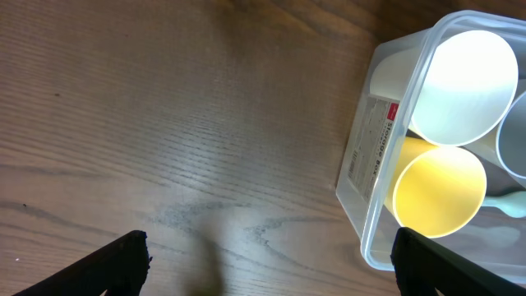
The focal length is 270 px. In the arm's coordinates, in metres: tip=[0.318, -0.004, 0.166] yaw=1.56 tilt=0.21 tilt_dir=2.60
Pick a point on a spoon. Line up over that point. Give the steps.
Spoon: pixel (510, 202)
Spot straight below the gripper: (245, 133)
Gap right in the image ≈ 0.296 m
Gap up in the image ≈ -0.076 m
Image right, in the arm's axes = (cos(yaw), sin(yaw)) = (cos(1.56), sin(1.56)) = (0.011, 1.000)
Image up, in the arm's axes = (-sin(yaw), cos(yaw)) = (-1.000, 0.011)
Move = gap right · image right + gap up · image up = 0.296 · (0.011, 1.000) + (-0.076) · (-1.000, 0.011) = (0.079, 0.295) m
Goal = tip + move = (0.318, -0.004) + (0.079, 0.295) = (0.397, 0.291) m
Distance to move = √(0.079² + 0.295²) = 0.305 m
Lined up before the move (within 0.02 m)? 0.305 ≥ 0.02, so no
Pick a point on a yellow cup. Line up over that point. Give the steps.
Yellow cup: pixel (437, 188)
Spot straight below the gripper: (245, 133)
Gap right in the image ≈ 0.166 m
Gap up in the image ≈ -0.036 m
Image right, in the arm's axes = (cos(yaw), sin(yaw)) = (cos(1.56), sin(1.56)) = (0.011, 1.000)
Image up, in the arm's axes = (-sin(yaw), cos(yaw)) = (-1.000, 0.011)
Move = gap right · image right + gap up · image up = 0.166 · (0.011, 1.000) + (-0.036) · (-1.000, 0.011) = (0.038, 0.166) m
Goal = tip + move = (0.318, -0.004) + (0.038, 0.166) = (0.356, 0.162) m
Distance to move = √(0.038² + 0.166²) = 0.170 m
Lined up before the move (within 0.02 m)? 0.170 ≥ 0.02, so no
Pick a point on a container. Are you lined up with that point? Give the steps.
Container: pixel (488, 242)
Spot straight below the gripper: (245, 133)
Gap right in the image ≈ 0.308 m
Gap up in the image ≈ -0.143 m
Image right, in the arm's axes = (cos(yaw), sin(yaw)) = (cos(1.56), sin(1.56)) = (0.011, 1.000)
Image up, in the arm's axes = (-sin(yaw), cos(yaw)) = (-1.000, 0.011)
Move = gap right · image right + gap up · image up = 0.308 · (0.011, 1.000) + (-0.143) · (-1.000, 0.011) = (0.146, 0.306) m
Goal = tip + move = (0.318, -0.004) + (0.146, 0.306) = (0.464, 0.302) m
Distance to move = √(0.146² + 0.306²) = 0.339 m
Lined up (within 0.02 m)? 0.339 ≥ 0.02, so no
